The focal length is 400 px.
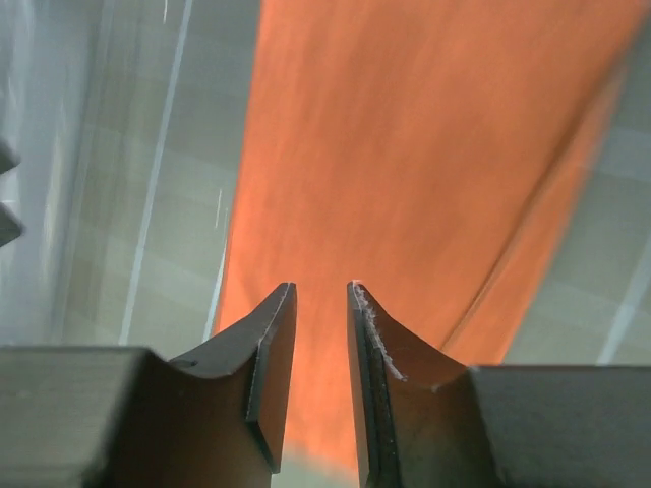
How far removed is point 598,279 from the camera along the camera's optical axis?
0.876 ft

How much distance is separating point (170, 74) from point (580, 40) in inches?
13.33

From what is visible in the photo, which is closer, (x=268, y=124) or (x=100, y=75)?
(x=268, y=124)

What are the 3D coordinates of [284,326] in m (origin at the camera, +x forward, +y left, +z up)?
(0.104, 0.011, -0.022)

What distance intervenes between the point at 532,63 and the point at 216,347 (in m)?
0.28

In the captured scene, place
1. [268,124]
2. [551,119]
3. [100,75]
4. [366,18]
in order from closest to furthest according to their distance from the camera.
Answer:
[551,119]
[366,18]
[268,124]
[100,75]

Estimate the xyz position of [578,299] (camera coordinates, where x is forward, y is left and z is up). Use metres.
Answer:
(0.273, -0.174, -0.039)

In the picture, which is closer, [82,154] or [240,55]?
[240,55]

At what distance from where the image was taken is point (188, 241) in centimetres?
39.1

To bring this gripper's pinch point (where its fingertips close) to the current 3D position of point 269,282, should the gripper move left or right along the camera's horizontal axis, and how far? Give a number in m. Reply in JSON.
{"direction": "left", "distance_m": 0.050}

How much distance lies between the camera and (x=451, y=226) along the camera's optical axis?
299mm

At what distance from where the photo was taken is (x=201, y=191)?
37.9 centimetres

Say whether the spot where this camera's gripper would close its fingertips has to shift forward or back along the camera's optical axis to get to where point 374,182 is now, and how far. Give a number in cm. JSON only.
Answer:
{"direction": "forward", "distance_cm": 16.7}

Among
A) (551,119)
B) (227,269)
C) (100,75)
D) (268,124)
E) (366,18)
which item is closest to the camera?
(551,119)

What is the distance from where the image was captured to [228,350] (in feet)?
0.27

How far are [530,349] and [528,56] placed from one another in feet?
0.68

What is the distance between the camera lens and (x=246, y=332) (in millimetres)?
94

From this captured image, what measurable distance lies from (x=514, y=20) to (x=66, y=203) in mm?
473

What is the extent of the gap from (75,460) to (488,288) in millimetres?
299

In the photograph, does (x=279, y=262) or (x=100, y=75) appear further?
(x=100, y=75)

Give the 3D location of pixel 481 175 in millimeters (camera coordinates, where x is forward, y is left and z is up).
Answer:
(287, -112, 49)

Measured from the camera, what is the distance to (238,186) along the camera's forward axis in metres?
0.36

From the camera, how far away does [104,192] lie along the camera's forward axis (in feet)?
1.40

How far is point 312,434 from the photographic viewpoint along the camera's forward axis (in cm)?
36.2

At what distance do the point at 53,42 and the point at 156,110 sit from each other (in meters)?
0.16

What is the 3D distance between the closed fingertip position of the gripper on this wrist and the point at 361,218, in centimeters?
18.1

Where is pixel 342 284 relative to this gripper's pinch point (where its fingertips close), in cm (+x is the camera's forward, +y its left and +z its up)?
(18.7, -1.6, -1.6)
